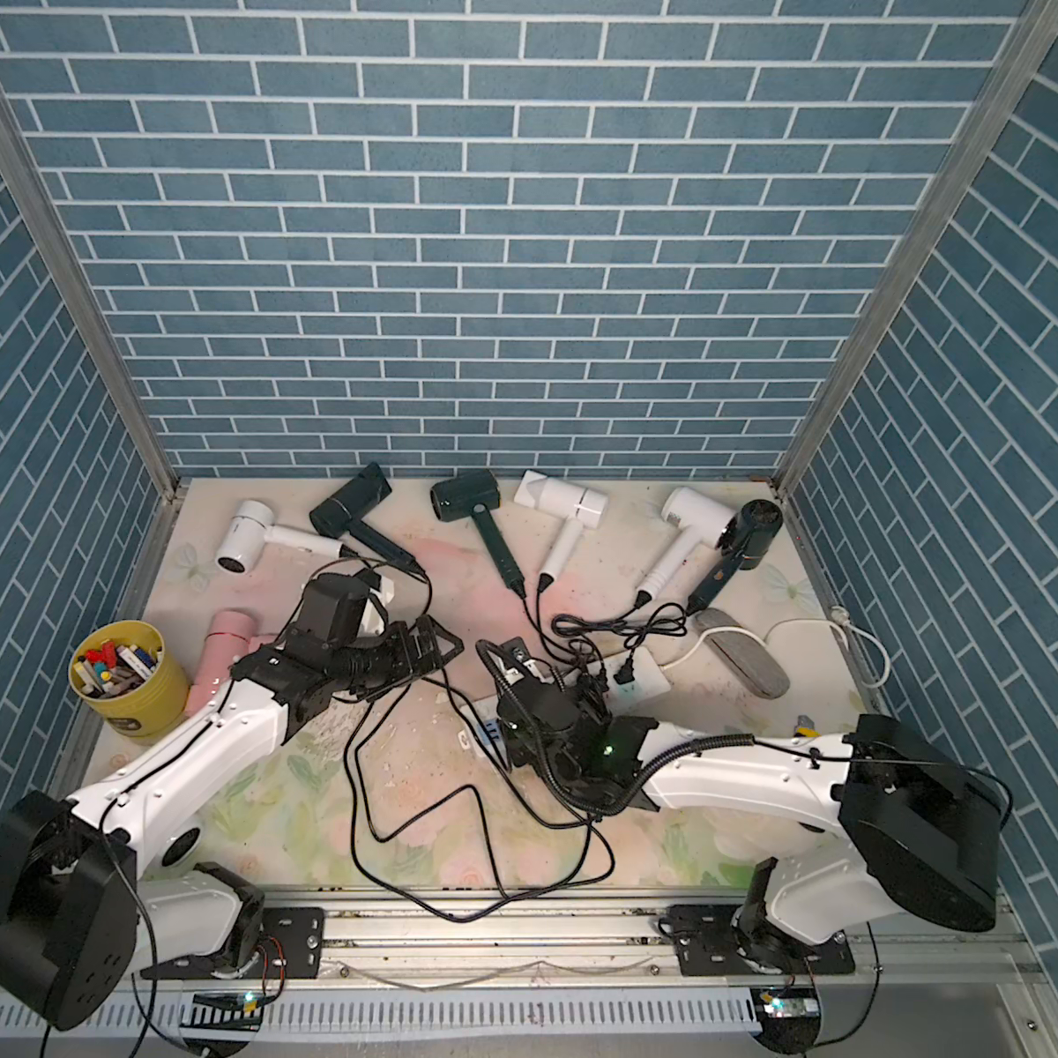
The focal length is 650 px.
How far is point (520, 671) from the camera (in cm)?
75.0
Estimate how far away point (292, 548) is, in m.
1.11
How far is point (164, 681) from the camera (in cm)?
83.0
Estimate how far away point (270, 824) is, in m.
0.84
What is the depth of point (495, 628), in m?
1.04
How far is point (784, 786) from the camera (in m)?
0.49
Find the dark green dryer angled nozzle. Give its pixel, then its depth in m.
(343, 513), 1.114 m
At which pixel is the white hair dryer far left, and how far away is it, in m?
(248, 530), 1.093 m
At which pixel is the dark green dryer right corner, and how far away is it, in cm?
(744, 540), 106.8 cm
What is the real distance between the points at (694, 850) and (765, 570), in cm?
49.9
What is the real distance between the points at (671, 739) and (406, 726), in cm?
43.5
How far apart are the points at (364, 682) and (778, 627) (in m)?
0.69
